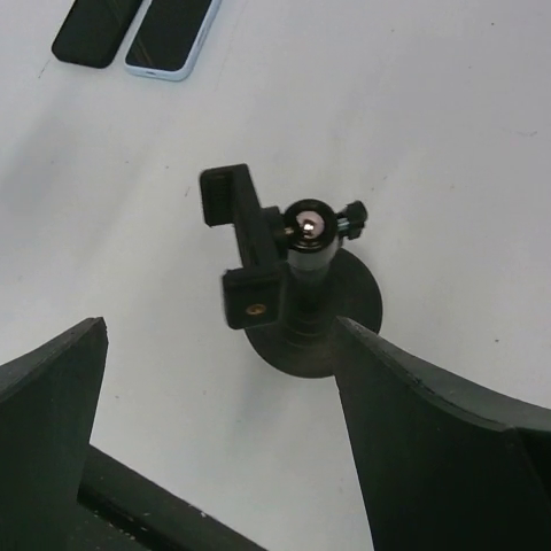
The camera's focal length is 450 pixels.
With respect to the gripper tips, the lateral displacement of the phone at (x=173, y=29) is 2 inches left.
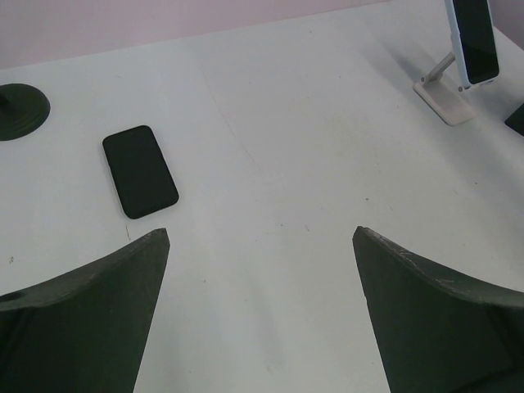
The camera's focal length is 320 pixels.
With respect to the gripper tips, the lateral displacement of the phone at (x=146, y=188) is 6 inches left.
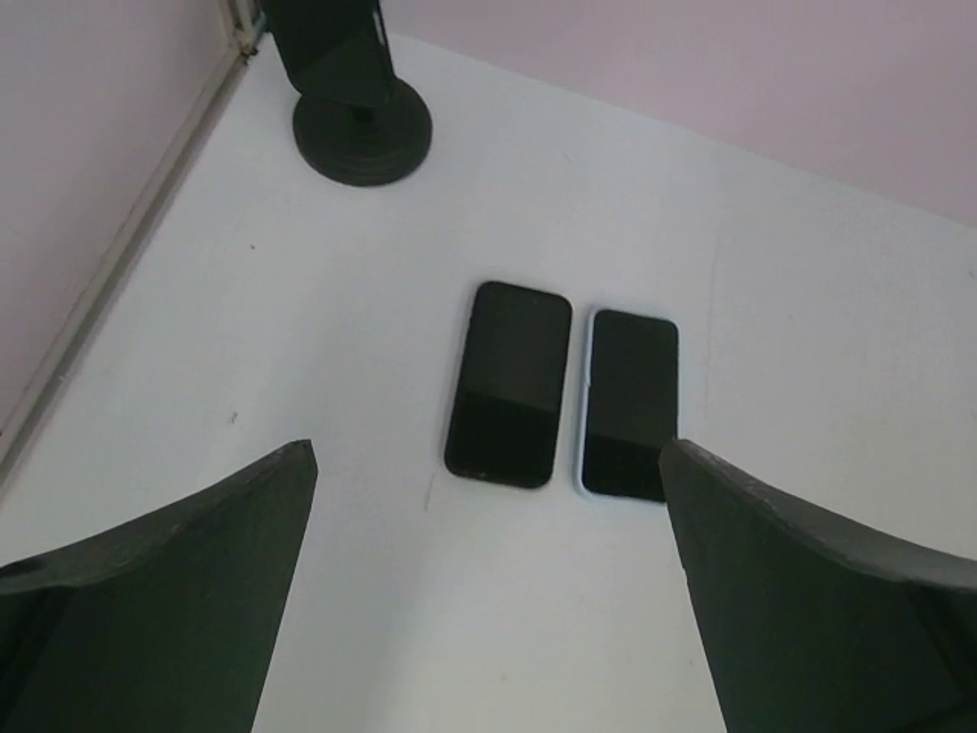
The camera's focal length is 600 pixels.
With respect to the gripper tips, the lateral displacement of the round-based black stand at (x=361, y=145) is 4 inches left.
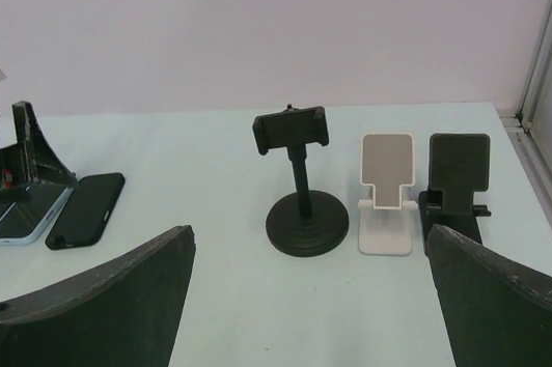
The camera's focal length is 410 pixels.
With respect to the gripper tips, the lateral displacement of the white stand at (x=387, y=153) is 4 inches right.
